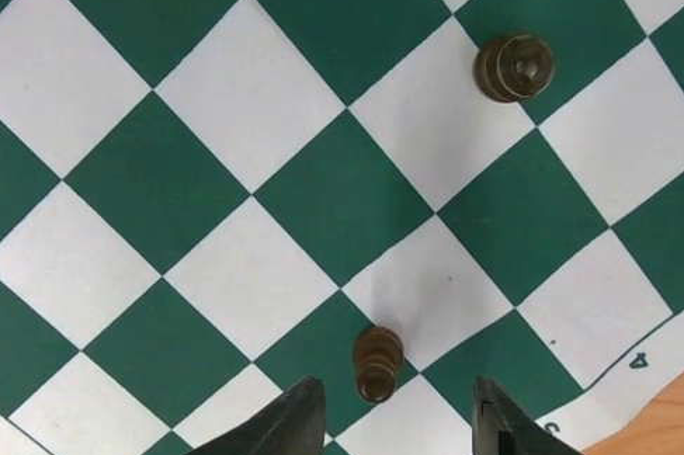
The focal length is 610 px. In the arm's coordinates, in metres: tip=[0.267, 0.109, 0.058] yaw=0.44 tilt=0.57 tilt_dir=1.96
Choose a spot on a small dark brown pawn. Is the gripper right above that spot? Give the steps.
Small dark brown pawn: pixel (379, 344)
Spot straight below the gripper: (398, 348)
Offset right in the image: about -0.005 m
Offset up in the image: about 0.000 m
Image right, in the arm's axes = (cos(yaw), sin(yaw)) = (cos(0.44), sin(0.44)) = (0.905, 0.426)
Image up, in the arm's axes = (-sin(yaw), cos(yaw)) = (-0.426, 0.905)
Move = offset right * image right + offset up * image up = -0.005 * (0.905, 0.426) + 0.000 * (-0.426, 0.905) = (-0.005, -0.002) m
Goal = tip + move = (0.267, 0.109) + (-0.005, -0.002) = (0.262, 0.107) m
Distance to move = sqrt((-0.005)^2 + (-0.002)^2) = 0.005 m
Lined up (within 0.02 m)? 0.005 < 0.02, so yes
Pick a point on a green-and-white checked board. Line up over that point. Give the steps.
Green-and-white checked board: pixel (176, 176)
Spot straight below the gripper: (398, 348)
Offset right in the image: about -0.062 m
Offset up in the image: about 0.050 m
Image right, in the arm's axes = (cos(yaw), sin(yaw)) = (cos(0.44), sin(0.44)) = (0.905, 0.426)
Image up, in the arm's axes = (-sin(yaw), cos(yaw)) = (-0.426, 0.905)
Move = offset right * image right + offset up * image up = -0.062 * (0.905, 0.426) + 0.050 * (-0.426, 0.905) = (-0.077, 0.019) m
Goal = tip + move = (0.267, 0.109) + (-0.077, 0.019) = (0.190, 0.128) m
Distance to move = sqrt((-0.077)^2 + 0.019^2) = 0.079 m
Lined up to begin with (within 0.02 m)? 0.079 >= 0.02, so no
